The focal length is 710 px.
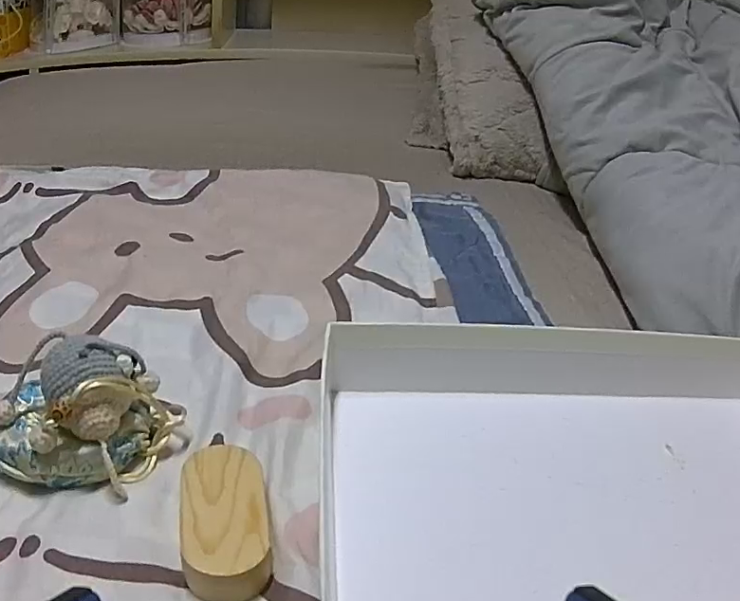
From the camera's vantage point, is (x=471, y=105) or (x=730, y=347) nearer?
(x=730, y=347)

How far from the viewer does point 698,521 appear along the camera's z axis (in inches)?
14.17

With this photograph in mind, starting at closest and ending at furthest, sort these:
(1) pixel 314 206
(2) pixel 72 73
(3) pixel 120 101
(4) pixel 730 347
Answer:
1. (4) pixel 730 347
2. (1) pixel 314 206
3. (3) pixel 120 101
4. (2) pixel 72 73

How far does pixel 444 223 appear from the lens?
676 millimetres

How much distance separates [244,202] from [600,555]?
472mm

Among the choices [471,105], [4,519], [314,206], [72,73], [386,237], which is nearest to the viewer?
[4,519]

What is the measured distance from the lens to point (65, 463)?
0.35m

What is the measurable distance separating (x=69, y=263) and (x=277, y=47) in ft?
2.64

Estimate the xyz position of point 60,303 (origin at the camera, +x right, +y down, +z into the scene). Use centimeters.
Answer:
(-23.8, -0.3, 50.9)

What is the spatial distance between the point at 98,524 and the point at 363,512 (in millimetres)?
141

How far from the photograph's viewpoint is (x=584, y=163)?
72.2 cm

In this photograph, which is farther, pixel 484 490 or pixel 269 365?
pixel 269 365

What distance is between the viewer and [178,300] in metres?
0.53

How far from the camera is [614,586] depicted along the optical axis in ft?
1.05

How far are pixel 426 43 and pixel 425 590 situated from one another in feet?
3.31

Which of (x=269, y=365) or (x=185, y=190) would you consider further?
(x=185, y=190)

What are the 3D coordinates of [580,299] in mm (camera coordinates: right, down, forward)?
(191, -5, 624)

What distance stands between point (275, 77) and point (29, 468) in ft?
2.93

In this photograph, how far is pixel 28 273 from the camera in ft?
1.78

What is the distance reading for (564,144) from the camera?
0.75 m

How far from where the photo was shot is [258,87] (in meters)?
1.06

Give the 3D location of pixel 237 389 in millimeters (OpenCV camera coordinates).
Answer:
(-84, 56, 441)

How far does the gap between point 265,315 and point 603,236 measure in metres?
0.35
